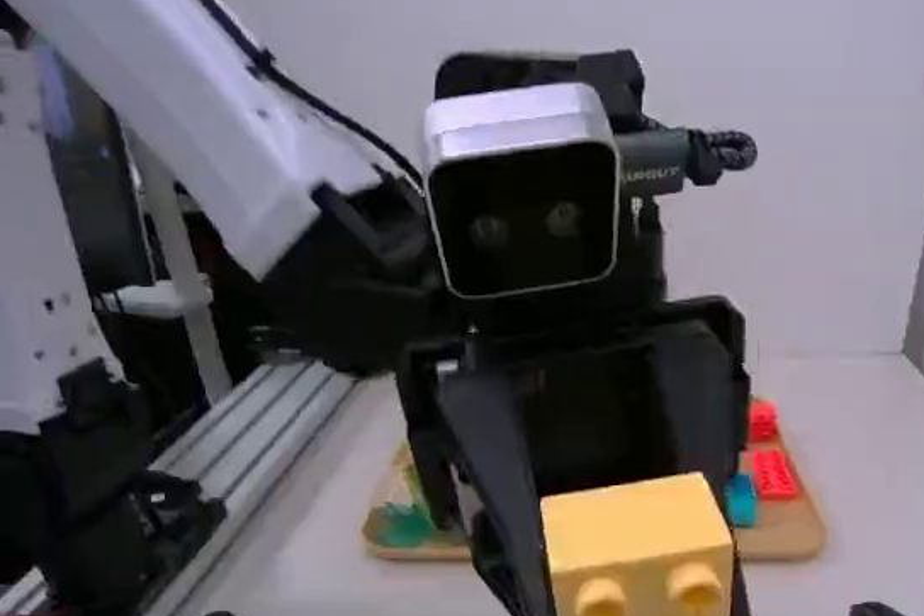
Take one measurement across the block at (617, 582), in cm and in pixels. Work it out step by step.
Real span ≈ 3.1 cm
Edge pixels: (554, 593), (730, 565)
Apparent span = sqrt((730 - 554)^2 + (593 - 565)^2) = 178 px
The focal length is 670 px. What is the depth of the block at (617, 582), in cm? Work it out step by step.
Depth = focal length * real span / apparent span = 670 * 3.1 / 178 = 11.7 cm
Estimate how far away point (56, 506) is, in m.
0.380
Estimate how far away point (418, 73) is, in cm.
73.4
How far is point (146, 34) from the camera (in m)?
0.244
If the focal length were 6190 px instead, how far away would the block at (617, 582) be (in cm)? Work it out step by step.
Depth = focal length * real span / apparent span = 6190 * 3.1 / 178 = 107.8 cm
